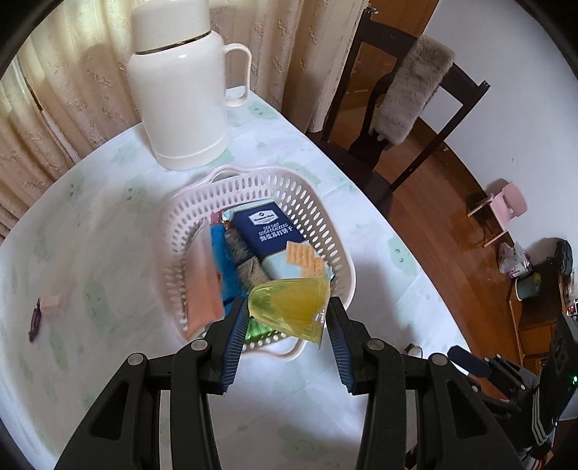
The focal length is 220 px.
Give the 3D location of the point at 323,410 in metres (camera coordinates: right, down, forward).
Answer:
(0.040, 0.188, 0.201)

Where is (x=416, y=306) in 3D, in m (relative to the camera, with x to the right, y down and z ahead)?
(0.177, 0.084, 0.262)

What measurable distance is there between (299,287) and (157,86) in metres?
0.237

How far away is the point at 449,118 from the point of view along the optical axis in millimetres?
1287

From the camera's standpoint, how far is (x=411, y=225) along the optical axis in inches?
48.23

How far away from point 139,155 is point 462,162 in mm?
2209

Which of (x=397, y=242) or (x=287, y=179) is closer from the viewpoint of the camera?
(x=287, y=179)

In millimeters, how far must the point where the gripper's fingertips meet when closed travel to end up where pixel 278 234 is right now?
97

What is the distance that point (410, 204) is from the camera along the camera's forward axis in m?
1.284

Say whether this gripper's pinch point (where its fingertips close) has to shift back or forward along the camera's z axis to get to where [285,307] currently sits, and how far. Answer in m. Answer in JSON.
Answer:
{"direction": "back", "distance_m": 0.025}

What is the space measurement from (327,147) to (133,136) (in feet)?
2.191

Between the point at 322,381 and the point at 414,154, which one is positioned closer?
the point at 322,381

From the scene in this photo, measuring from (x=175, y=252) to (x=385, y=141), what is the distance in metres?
0.722

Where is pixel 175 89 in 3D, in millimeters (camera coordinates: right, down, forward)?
(-119, -164, 169)

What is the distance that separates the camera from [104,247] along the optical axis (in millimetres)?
225

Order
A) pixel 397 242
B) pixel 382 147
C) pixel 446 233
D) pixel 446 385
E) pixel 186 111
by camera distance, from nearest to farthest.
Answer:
1. pixel 446 385
2. pixel 186 111
3. pixel 397 242
4. pixel 382 147
5. pixel 446 233

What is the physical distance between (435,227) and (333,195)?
1.337m

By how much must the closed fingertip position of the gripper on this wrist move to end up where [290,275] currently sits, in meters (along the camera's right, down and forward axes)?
(0.003, -0.009, 0.059)

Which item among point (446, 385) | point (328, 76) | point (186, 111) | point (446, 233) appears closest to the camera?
point (446, 385)

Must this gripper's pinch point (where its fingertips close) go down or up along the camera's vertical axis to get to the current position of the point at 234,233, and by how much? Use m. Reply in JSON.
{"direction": "up", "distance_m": 0.047}

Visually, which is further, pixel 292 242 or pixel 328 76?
pixel 328 76

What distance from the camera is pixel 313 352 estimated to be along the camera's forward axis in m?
0.225

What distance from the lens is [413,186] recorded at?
135.5cm

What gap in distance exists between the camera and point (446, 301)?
108.4cm

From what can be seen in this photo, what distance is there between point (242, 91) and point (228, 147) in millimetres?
175

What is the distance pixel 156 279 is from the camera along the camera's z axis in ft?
0.520

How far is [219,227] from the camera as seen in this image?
0.216m
